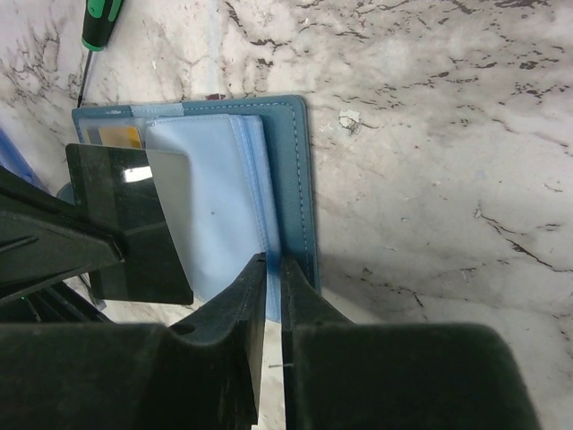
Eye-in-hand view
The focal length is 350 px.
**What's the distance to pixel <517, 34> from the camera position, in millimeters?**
84 mm from the camera.

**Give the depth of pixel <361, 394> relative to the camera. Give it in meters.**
It's about 0.030 m away.

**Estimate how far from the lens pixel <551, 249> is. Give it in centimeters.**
Estimated at 9.6 cm.

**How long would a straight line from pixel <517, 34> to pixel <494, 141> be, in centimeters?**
Just about 2.6 cm.

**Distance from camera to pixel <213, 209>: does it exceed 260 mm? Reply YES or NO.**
NO

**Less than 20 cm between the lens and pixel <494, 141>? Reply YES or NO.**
YES

